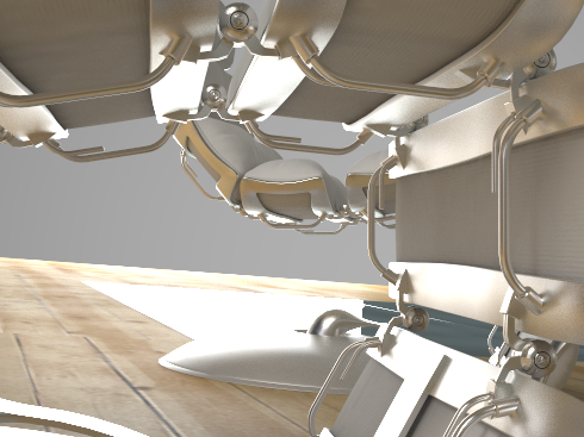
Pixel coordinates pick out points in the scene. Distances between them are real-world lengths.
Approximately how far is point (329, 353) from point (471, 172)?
3.25 ft

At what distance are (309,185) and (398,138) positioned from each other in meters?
0.70

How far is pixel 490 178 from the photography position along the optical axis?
629mm

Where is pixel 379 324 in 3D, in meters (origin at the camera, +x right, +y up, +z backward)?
(0.15, -0.18, -1.77)

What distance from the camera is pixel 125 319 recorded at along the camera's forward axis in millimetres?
2612

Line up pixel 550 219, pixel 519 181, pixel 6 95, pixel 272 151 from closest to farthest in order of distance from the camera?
pixel 6 95 < pixel 550 219 < pixel 519 181 < pixel 272 151

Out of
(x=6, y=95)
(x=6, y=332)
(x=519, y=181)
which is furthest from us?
(x=6, y=332)

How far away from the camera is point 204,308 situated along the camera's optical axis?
3265 mm

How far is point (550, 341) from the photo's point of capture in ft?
4.91

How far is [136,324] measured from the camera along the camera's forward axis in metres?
2.49

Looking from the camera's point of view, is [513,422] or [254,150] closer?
[513,422]

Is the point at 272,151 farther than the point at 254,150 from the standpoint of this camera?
Yes

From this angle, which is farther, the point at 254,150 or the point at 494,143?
the point at 254,150

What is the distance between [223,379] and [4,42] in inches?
44.7

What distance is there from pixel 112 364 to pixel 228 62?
0.69 metres

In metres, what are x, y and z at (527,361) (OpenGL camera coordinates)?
(0.12, -0.08, -0.55)

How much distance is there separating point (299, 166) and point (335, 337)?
330 millimetres

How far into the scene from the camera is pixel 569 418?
1.55ft

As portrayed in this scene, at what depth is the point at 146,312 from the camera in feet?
9.54

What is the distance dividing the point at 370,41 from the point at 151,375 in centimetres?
112

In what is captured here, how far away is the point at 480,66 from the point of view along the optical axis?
54cm

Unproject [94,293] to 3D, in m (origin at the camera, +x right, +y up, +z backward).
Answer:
(-0.66, -0.25, -3.65)

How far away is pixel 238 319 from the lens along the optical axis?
2.91 metres
